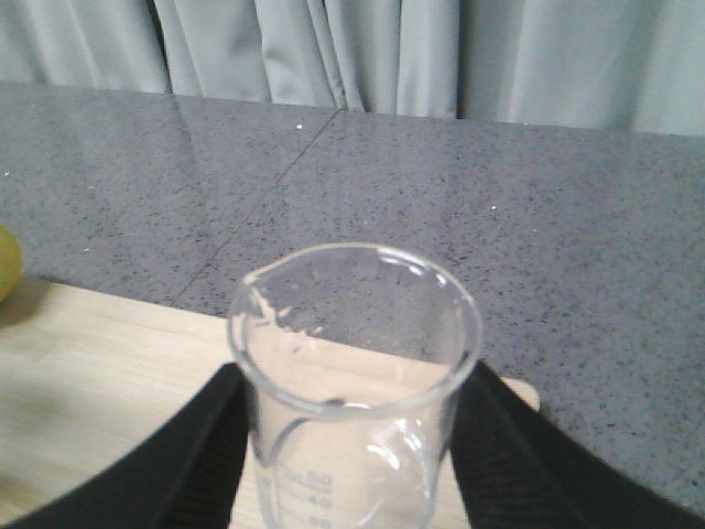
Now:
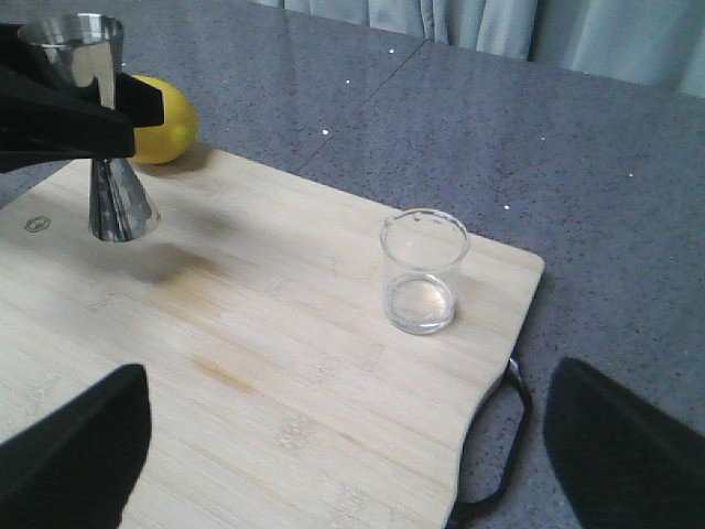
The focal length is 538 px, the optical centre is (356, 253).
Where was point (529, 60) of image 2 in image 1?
[459, 117]
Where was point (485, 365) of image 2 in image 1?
out of view
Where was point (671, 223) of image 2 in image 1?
[683, 298]
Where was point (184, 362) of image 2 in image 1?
out of view
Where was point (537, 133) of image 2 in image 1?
[485, 202]
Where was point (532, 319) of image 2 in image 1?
hidden
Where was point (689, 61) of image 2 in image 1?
[640, 95]
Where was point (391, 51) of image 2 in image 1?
[299, 126]
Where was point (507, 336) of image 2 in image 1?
out of view
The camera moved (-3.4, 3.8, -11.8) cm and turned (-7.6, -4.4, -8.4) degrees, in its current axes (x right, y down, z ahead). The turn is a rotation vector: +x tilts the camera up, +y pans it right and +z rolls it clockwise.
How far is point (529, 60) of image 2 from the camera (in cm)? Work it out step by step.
Same point in image 1: (459, 117)
Lens distortion: small
With the camera's turn undone = (459, 117) rotated by (7.6, 4.4, 8.4) degrees = (533, 56)
Disparity in x = 533 - 529 = 4 px, too small to triangulate
Depth by eye ≈ 61.8 cm
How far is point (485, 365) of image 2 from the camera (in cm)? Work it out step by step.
Same point in image 1: out of view, so can't triangulate
Depth by eye ≈ 30.6 cm
